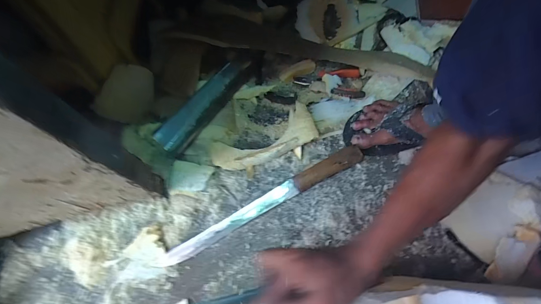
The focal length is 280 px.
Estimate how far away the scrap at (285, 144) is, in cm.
58.5
